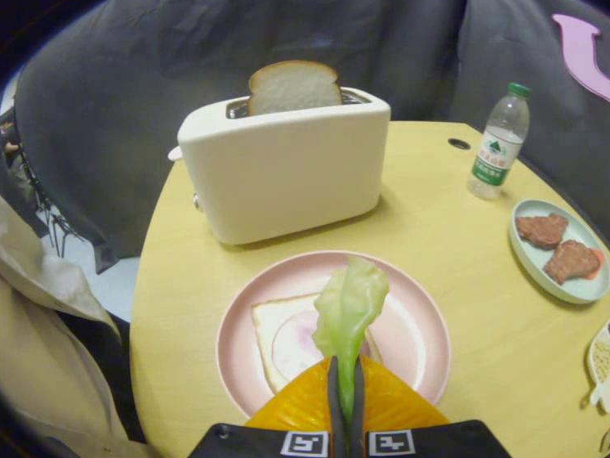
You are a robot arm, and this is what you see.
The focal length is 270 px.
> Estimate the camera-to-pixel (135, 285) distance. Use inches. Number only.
11.4
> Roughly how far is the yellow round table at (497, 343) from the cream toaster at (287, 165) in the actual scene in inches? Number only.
11.6
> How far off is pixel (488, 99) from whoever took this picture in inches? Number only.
20.3
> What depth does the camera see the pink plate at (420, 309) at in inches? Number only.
8.4
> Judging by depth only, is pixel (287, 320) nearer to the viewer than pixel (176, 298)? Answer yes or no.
yes
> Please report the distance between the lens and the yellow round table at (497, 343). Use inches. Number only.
7.7
